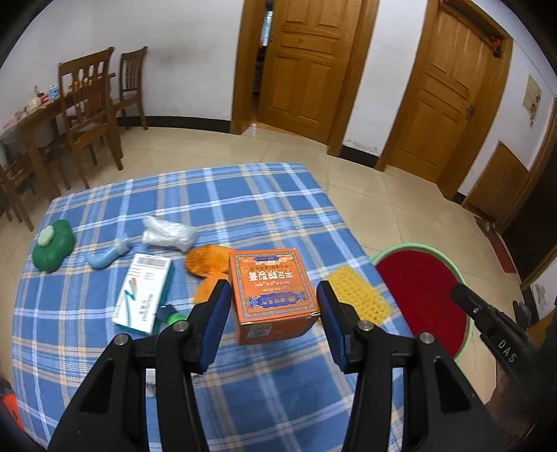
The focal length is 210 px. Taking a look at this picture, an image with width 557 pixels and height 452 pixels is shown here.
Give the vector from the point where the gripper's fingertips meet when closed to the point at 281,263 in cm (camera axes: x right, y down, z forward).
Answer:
(0.3, -1.5, -0.5)

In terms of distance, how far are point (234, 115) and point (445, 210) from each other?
208.6 centimetres

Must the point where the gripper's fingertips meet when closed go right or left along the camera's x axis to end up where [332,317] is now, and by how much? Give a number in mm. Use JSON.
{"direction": "right", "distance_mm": 25}

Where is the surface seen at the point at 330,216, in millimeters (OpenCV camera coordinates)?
(84, -22, 326)

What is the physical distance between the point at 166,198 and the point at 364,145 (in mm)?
1720

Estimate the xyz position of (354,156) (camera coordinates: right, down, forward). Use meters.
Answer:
(0.671, -0.633, 1.684)

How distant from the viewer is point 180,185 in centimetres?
33.0

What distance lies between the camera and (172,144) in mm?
1566

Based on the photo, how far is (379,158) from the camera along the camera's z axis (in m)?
1.634

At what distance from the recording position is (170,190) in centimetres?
32.1

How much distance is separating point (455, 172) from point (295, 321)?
2378mm

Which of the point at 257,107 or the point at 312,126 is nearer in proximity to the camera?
the point at 312,126

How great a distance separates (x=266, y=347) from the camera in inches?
7.24

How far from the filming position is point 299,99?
5.620ft

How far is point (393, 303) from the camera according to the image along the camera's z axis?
0.229 meters

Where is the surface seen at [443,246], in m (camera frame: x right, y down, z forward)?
(1.176, 0.115, 1.169)

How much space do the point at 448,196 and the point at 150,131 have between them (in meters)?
3.127

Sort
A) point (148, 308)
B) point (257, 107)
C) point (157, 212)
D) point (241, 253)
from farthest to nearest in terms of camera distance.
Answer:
point (257, 107)
point (157, 212)
point (148, 308)
point (241, 253)

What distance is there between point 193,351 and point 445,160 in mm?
2501

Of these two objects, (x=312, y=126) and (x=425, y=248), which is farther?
(x=312, y=126)

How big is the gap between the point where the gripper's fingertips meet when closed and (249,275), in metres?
0.023

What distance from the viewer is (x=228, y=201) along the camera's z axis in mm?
318

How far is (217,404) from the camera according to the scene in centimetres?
13.8

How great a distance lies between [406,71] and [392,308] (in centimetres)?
173.6

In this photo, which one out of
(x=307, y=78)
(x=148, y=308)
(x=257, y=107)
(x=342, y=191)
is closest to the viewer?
(x=148, y=308)

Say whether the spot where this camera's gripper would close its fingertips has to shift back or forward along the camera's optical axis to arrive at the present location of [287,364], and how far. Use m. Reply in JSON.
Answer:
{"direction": "forward", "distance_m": 0.043}

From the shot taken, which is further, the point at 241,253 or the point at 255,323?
the point at 241,253
